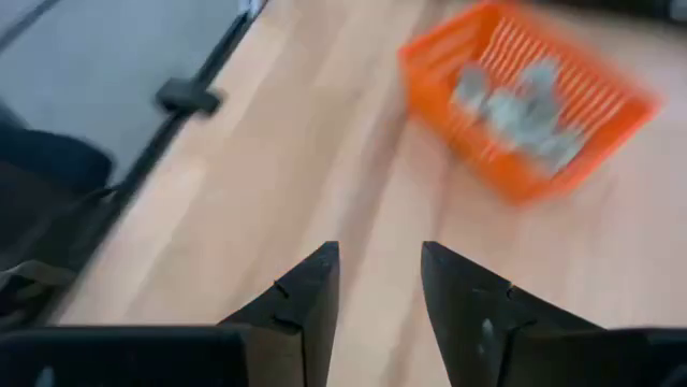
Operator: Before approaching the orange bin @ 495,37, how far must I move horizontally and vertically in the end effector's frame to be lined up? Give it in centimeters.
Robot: Right by 11.6 cm, up by 7.9 cm
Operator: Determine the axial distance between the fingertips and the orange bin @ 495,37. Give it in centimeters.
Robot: 22.6 cm
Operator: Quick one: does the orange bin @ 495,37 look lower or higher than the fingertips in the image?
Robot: Higher
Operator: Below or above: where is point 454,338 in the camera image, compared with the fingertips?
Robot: Below
